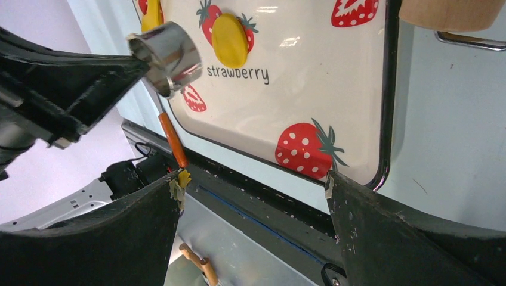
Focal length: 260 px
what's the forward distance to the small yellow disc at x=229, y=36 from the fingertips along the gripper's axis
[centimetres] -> Roughly 17.2 centimeters
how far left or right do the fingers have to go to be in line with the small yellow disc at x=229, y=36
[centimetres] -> 2.6 centimeters to the left
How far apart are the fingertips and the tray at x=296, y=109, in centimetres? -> Roughly 12.1 centimeters
